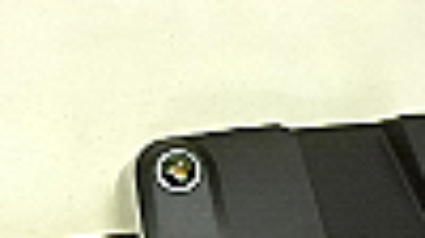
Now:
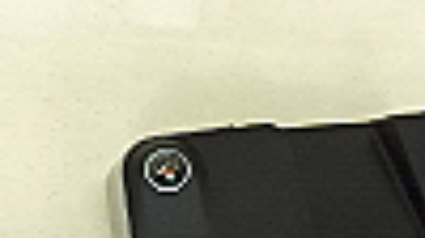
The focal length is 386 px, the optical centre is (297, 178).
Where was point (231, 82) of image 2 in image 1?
[241, 83]
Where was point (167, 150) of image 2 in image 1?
[178, 151]
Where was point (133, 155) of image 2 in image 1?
[146, 155]
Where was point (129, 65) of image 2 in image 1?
[141, 67]
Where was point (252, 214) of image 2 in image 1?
[262, 214]
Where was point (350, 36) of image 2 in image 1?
[359, 36]
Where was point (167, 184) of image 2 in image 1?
[178, 185]
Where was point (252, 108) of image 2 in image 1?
[261, 109]
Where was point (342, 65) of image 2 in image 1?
[350, 66]
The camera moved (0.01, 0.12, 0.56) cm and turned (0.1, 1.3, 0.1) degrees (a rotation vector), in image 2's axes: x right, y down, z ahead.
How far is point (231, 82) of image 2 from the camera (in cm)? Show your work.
Match in image 1: (241, 83)
Lens distortion: small
Without the rotation = (241, 83) rotated by (-0.1, -1.3, -0.1) degrees = (232, 83)
Parallax in x = 232 − 231 = 1 px, too small to triangulate
Estimated depth ≈ 86.4 cm
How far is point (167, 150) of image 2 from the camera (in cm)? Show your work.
Match in image 1: (178, 151)
Lens distortion: small
Without the rotation = (178, 151) rotated by (-0.1, -1.3, -0.1) degrees = (168, 152)
Parallax in y = 152 − 150 = 2 px, too small to triangulate
Estimated depth ≈ 47.1 cm
